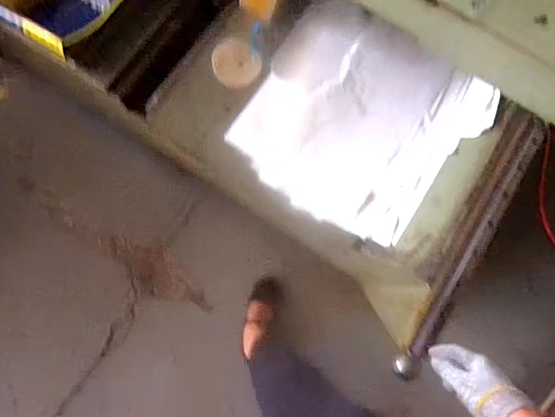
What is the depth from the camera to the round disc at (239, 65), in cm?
86.7
